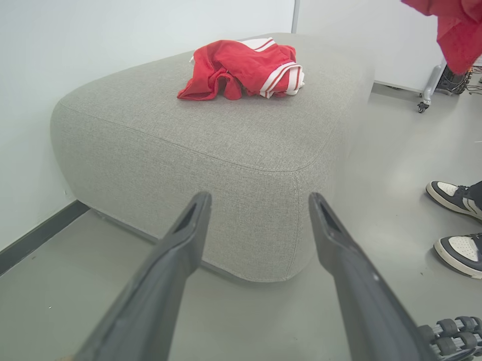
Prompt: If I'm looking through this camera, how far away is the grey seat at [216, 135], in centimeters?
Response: 36.3 cm.

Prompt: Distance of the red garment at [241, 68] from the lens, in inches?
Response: 15.3 in.

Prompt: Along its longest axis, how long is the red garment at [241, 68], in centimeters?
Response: 18.2 cm.

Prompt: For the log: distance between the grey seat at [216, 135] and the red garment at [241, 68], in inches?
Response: 4.8 in.

